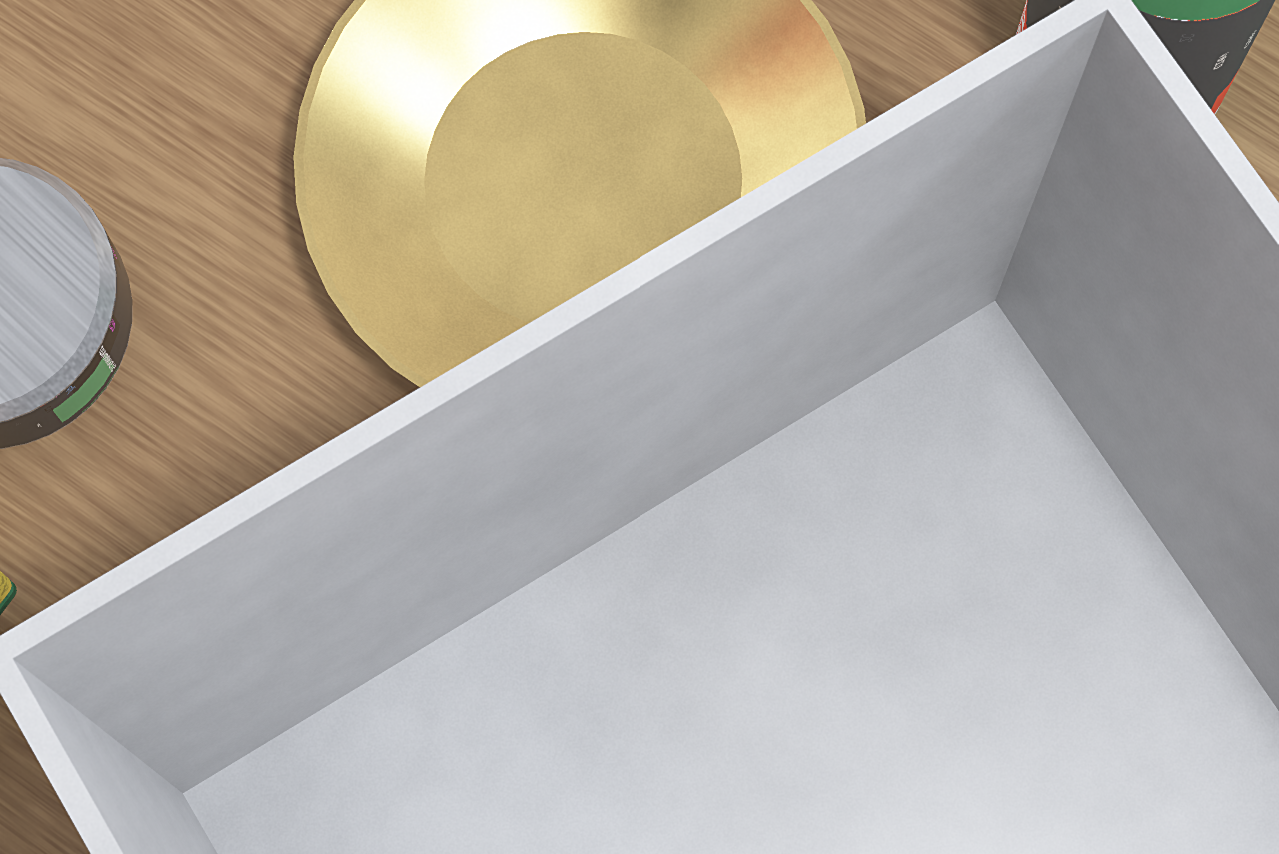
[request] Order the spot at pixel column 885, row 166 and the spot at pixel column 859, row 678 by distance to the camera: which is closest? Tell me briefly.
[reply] Closer: the spot at pixel column 885, row 166
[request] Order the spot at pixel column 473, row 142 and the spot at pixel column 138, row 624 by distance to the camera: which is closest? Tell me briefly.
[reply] Closer: the spot at pixel column 138, row 624
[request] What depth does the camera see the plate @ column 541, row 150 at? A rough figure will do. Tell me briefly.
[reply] Close to 85 cm.
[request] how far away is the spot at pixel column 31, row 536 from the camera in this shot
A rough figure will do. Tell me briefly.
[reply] Around 82 cm.
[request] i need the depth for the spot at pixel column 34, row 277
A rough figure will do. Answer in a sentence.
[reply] The spot at pixel column 34, row 277 sits about 80 cm away.
